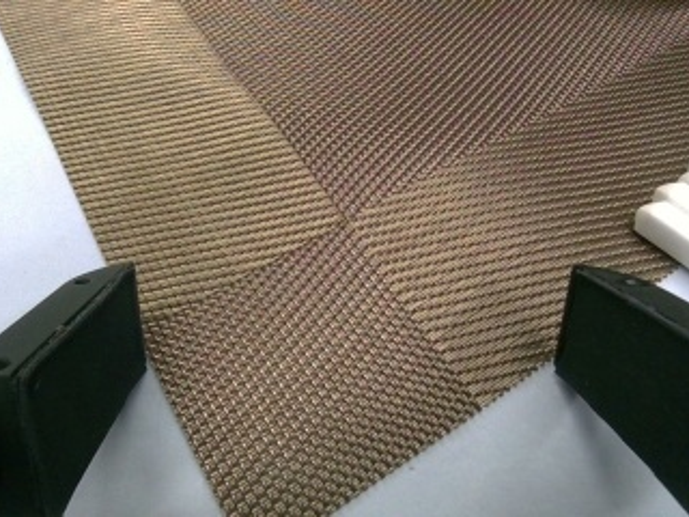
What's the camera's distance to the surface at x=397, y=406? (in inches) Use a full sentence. The surface at x=397, y=406 lies at roughly 3.7 in from the camera.
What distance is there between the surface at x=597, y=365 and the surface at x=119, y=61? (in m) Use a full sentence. The vector from the surface at x=597, y=365 to the surface at x=119, y=61 has a length of 0.144 m.
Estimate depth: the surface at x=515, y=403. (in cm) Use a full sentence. The distance between the lens and the surface at x=515, y=403 is 9.6 cm.
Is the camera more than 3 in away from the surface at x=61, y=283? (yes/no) Yes.
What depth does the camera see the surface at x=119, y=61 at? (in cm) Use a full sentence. Relative to the camera, the surface at x=119, y=61 sits at a depth of 13.5 cm.
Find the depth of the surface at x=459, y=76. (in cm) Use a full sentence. The distance from the camera to the surface at x=459, y=76 is 14.1 cm.
